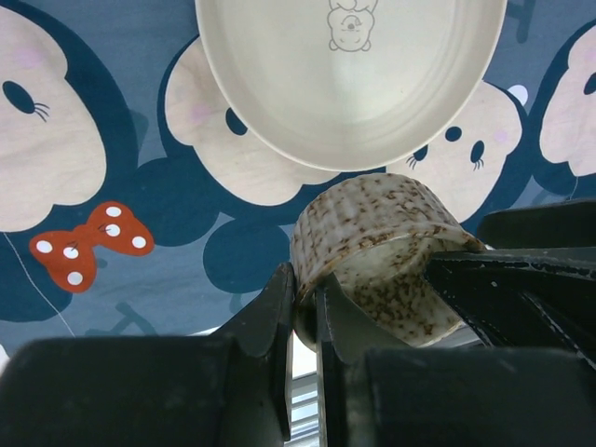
The surface at <368, 97> closer than the surface at <218, 318>? Write 1 for yes and 0 for no. 1
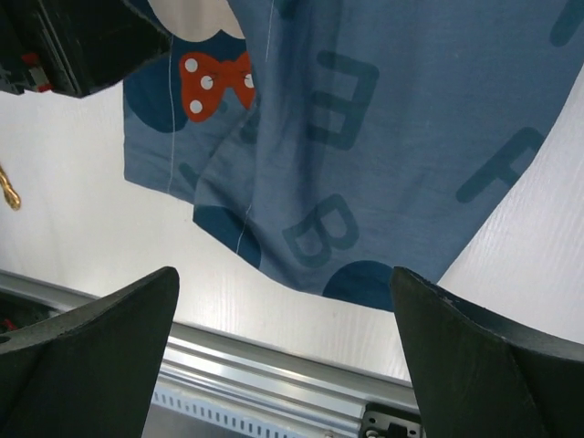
The surface at <461, 63> closer than the surface at <223, 261>? Write 1 for yes and 0 for no. 1
